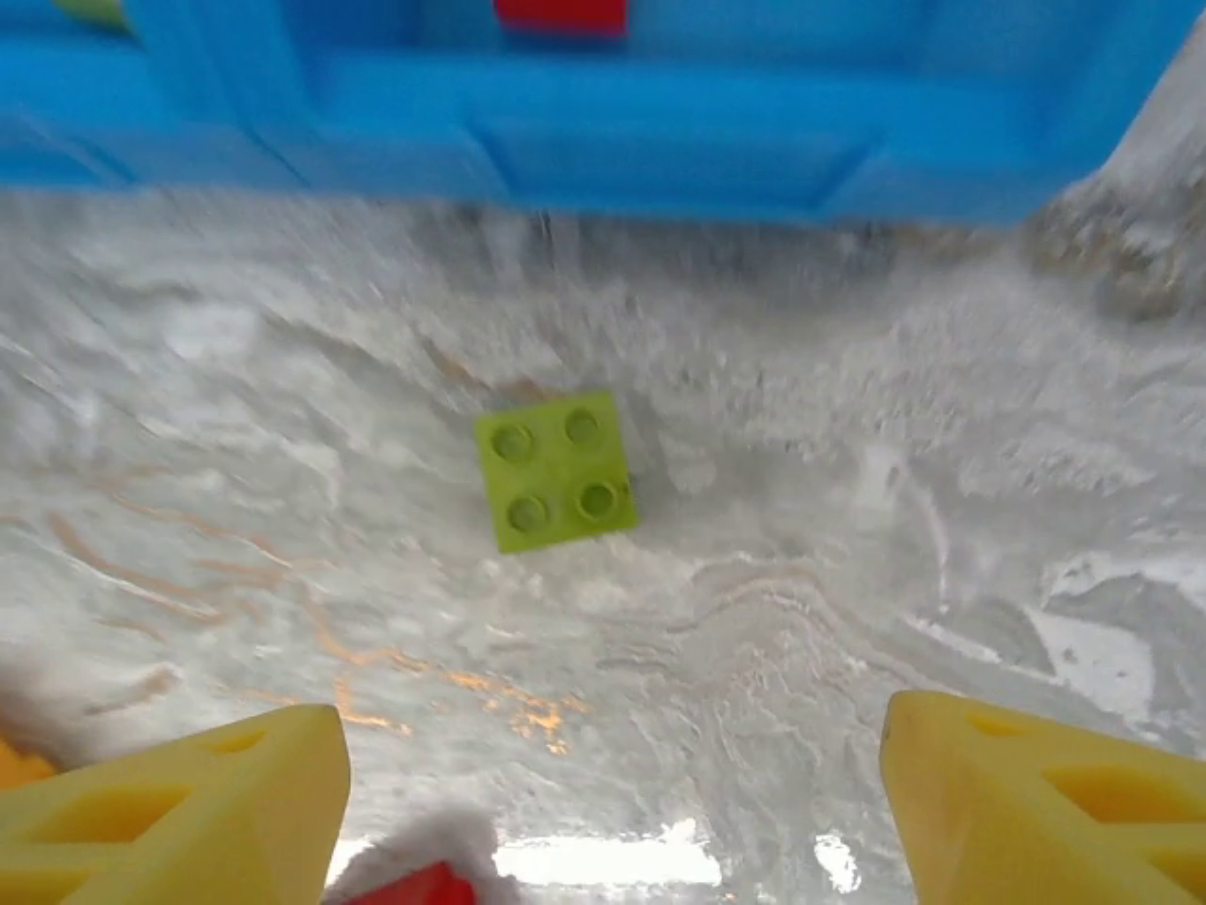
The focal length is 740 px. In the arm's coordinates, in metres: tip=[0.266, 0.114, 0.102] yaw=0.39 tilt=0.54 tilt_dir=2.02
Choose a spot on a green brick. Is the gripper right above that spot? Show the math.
Green brick: at (556, 470)
Going straight down, the gripper lands at: (625, 634)
Offset right in the picture ≈ -0.013 m
Offset up in the picture ≈ 0.039 m
Picture right, in the arm's axes = (cos(yaw), sin(yaw)) = (cos(0.39), sin(0.39)) = (0.925, 0.380)
Picture up, in the arm's axes = (-sin(yaw), cos(yaw)) = (-0.380, 0.925)
Move = offset right × picture right + offset up × picture up = -0.013 × (0.925, 0.380) + 0.039 × (-0.380, 0.925) = (-0.027, 0.031) m
New position = tip + move = (0.266, 0.114) + (-0.027, 0.031) = (0.239, 0.145) m
Distance to move = √((-0.027)² + 0.031²) = 0.041 m
Lined up (within 0.02 m)? 0.041 ≥ 0.02, so no
